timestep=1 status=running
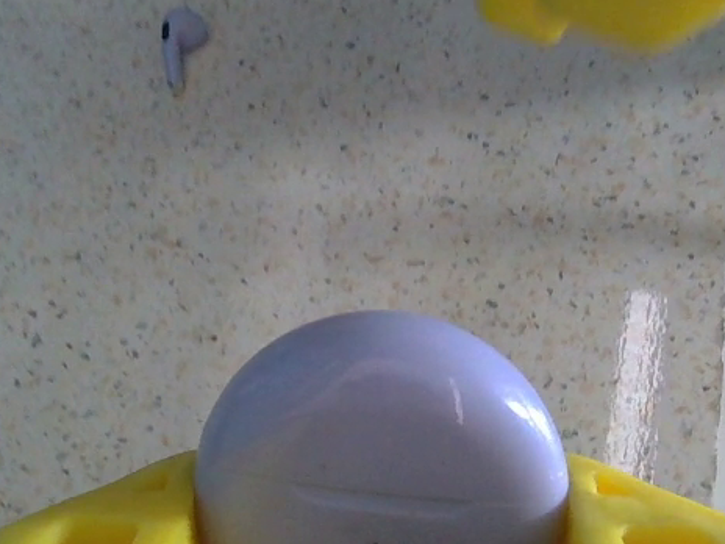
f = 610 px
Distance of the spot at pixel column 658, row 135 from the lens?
0.227 m
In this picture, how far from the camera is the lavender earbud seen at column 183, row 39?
0.238 m
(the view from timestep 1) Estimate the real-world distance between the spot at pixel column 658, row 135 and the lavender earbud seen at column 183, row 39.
0.187 m
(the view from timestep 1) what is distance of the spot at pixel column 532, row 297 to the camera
0.209 m
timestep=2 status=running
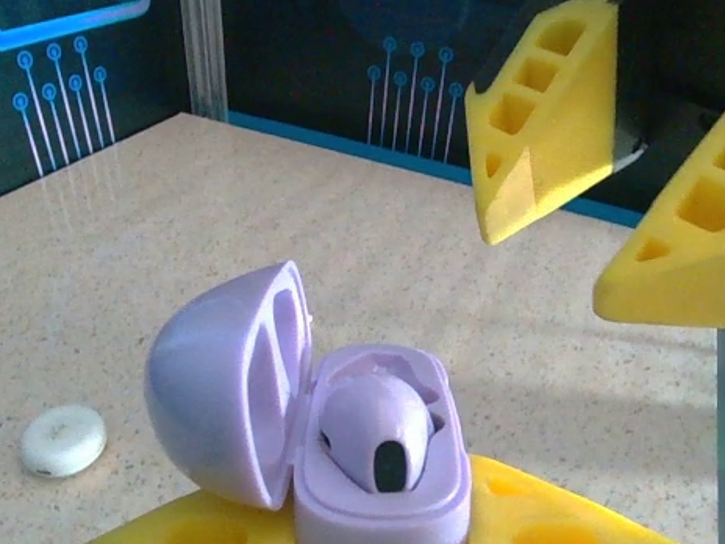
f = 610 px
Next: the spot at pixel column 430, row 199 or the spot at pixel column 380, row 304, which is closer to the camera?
the spot at pixel column 380, row 304
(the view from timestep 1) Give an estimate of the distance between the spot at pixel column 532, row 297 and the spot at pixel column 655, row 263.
0.046 m
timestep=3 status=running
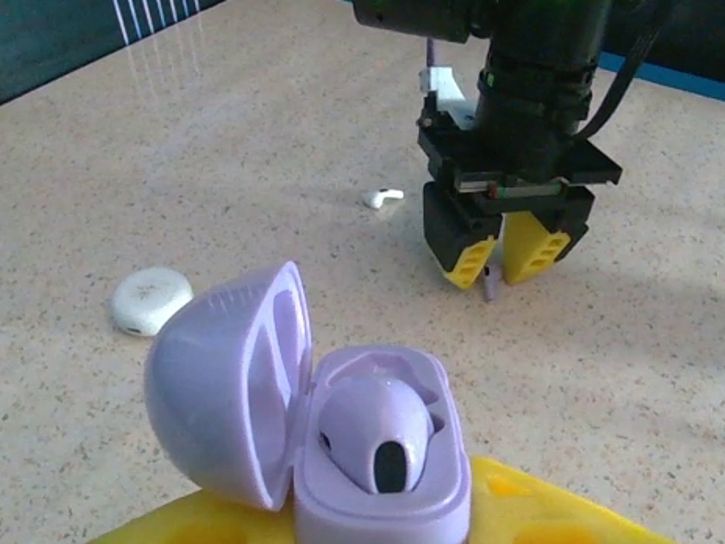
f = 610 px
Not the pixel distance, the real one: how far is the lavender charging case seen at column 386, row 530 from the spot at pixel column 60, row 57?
0.673 m
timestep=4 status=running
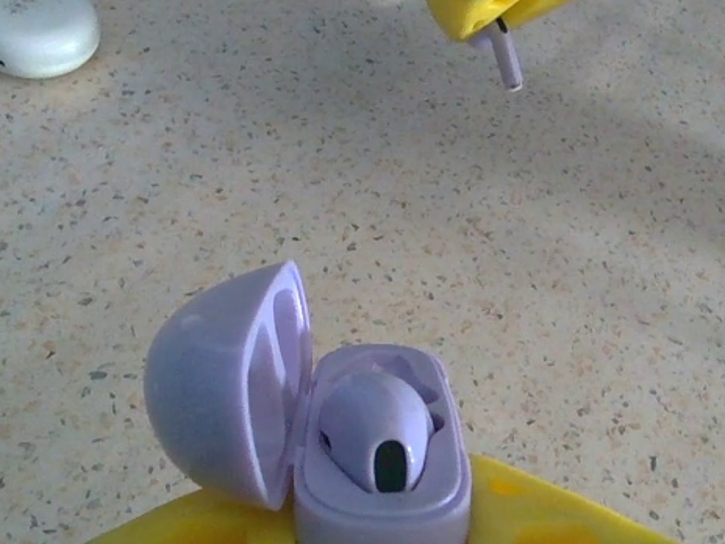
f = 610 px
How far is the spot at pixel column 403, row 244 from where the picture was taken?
0.236 m
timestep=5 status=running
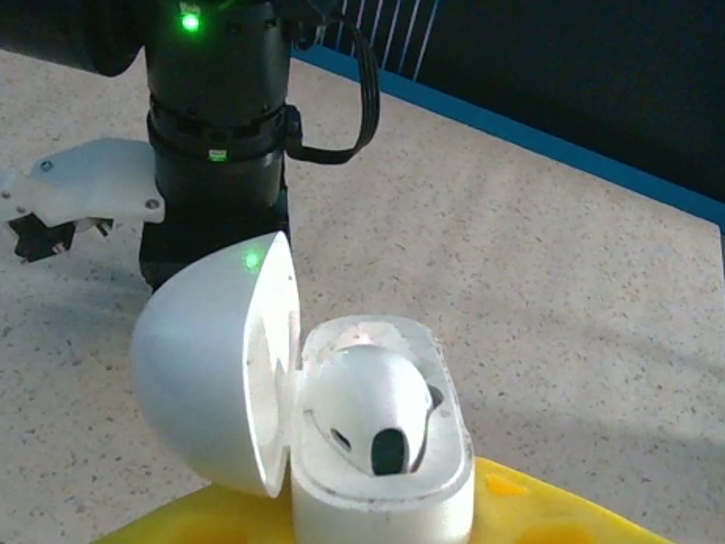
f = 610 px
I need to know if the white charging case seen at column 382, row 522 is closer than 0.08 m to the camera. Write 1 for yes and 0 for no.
1
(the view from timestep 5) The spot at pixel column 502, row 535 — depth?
0.065 m
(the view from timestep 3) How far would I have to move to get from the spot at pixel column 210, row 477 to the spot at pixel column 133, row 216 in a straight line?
0.427 m
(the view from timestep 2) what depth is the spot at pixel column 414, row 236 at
0.623 m
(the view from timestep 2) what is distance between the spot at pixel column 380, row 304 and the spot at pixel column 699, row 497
0.274 m
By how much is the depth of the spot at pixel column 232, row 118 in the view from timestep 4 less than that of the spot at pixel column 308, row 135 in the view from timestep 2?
0.599 m
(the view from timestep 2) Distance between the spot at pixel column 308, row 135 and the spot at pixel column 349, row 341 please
0.444 m
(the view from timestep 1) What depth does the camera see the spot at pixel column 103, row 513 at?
0.071 m
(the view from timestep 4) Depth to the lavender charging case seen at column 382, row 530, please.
0.059 m
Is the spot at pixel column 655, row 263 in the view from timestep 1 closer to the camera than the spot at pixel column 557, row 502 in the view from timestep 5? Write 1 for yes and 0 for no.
0
